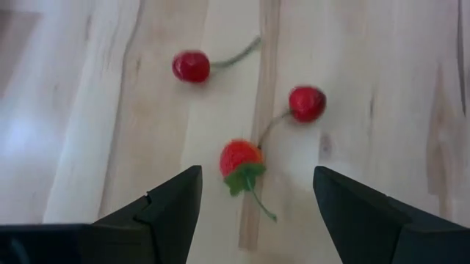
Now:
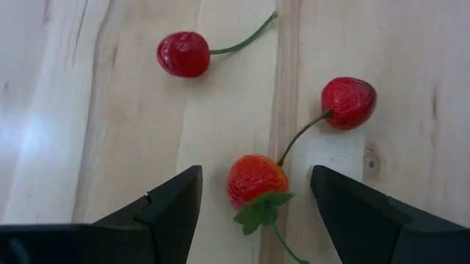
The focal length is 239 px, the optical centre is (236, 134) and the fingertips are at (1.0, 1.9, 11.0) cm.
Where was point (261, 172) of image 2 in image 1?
[244, 151]
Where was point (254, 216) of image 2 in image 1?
[238, 182]
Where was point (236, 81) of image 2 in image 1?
[229, 87]
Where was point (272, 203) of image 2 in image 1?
[251, 172]
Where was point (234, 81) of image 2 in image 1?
[227, 87]
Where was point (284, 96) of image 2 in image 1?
[264, 98]
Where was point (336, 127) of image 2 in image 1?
[299, 122]
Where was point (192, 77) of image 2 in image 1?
[196, 83]
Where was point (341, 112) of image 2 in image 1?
[301, 111]
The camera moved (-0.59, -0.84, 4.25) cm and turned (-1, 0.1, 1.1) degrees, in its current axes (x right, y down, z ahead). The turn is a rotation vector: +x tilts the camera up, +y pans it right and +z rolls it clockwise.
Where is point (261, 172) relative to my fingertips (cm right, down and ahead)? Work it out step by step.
In image 1: (244, 151)
Lens distortion: small
Corrected for the turn = (244, 151) rotated by (1, -0.1, -1.1) degrees = (244, 147)
Parallax in y = 147 - 172 = -25 px
Pixels from centre = 147 - 134 = 13 px
Depth = (focal length * move down - pixels from centre * move ahead) / parallax = (239 * (-0.84) - 13 * 4.25) / (-25) = (-200.76 - 55.25) / (-25) = -256.01 / (-25) = 10.2 cm
Right of the camera = (x - centre x) * depth / focal length = (261 - 236) * 10.2 / 239 = 1.1 cm
Down from the camera = (y - centre y) * depth / focal length = (172 - 134) * 10.2 / 239 = 1.6 cm
From the fingertips = (right, down, depth) - fingertips = (1.1, 1.6, 10.2) - (1.0, 1.9, 11.0) = (0.1, -0.3, -0.8) cm
Would the fingertips close on that exact spot? yes
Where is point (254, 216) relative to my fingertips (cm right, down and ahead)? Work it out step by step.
In image 1: (238, 182)
Lens distortion: small
Corrected for the turn = (238, 182) rotated by (1, -0.1, -1.1) degrees = (238, 178)
Parallax in y = 178 - 216 = -38 px
Pixels from centre = 178 - 134 = 44 px
Depth = (focal length * move down - pixels from centre * move ahead) / parallax = (239 * (-0.84) - 44 * 4.25) / (-38) = (-200.76 - 187) / (-38) = -387.76 / (-38) = 10.2 cm
Right of the camera = (x - centre x) * depth / focal length = (254 - 236) * 10.2 / 239 = 0.8 cm
Down from the camera = (y - centre y) * depth / focal length = (216 - 134) * 10.2 / 239 = 3.5 cm
From the fingertips = (right, down, depth) - fingertips = (0.8, 3.5, 10.2) - (1.0, 1.9, 11.0) = (-0.2, 1.6, -0.8) cm
Would the fingertips close on that exact spot? maybe
